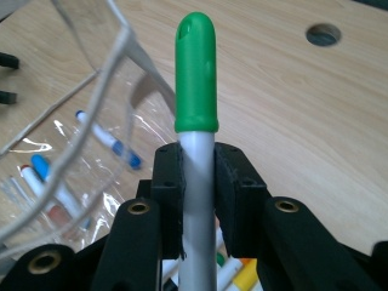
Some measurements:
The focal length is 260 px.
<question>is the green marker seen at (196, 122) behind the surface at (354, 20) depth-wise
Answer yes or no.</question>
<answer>No.</answer>
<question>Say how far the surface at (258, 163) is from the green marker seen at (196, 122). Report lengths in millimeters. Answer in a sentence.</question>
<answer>The vector from the surface at (258, 163) to the green marker seen at (196, 122) has a length of 251 mm.</answer>
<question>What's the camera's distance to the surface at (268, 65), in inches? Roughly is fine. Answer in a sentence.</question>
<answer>The distance between the lens and the surface at (268, 65) is 16 in.</answer>
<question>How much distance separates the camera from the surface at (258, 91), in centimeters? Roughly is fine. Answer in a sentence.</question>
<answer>The surface at (258, 91) lies at roughly 38 cm from the camera.</answer>
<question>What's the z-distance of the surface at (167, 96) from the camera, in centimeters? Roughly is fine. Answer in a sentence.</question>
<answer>In camera coordinates, the surface at (167, 96) has a depth of 20 cm.</answer>
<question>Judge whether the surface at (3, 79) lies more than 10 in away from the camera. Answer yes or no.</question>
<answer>Yes.</answer>
